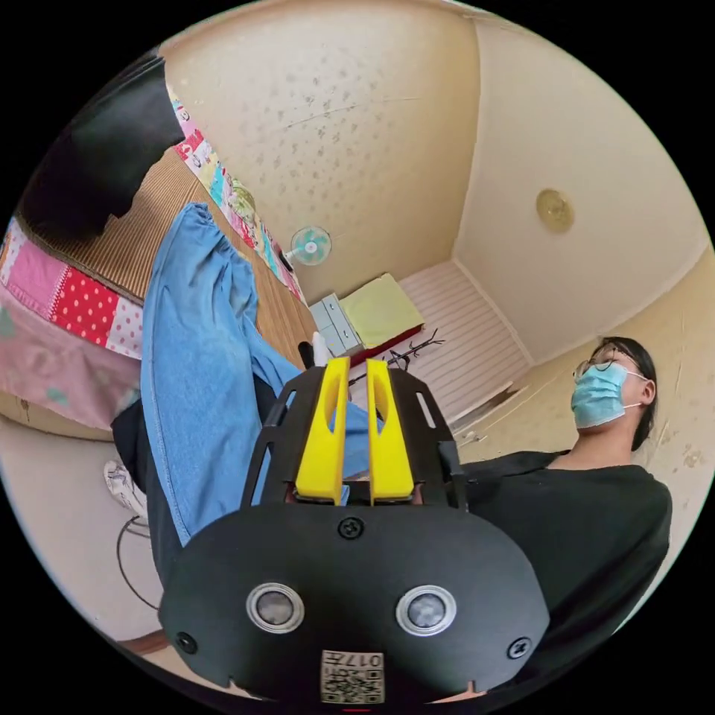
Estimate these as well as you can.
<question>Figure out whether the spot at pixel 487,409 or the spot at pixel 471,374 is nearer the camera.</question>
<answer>spot at pixel 487,409</answer>
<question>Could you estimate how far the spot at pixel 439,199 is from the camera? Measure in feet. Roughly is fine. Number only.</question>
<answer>7</answer>
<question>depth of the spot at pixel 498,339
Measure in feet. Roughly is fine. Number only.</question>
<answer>10</answer>
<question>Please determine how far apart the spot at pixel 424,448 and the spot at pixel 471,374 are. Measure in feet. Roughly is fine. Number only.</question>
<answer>11</answer>
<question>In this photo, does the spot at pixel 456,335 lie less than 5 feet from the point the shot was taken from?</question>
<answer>no</answer>
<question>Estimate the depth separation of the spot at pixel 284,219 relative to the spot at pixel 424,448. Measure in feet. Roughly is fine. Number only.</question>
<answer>5</answer>
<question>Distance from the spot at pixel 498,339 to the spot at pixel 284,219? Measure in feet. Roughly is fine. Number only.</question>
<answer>11</answer>
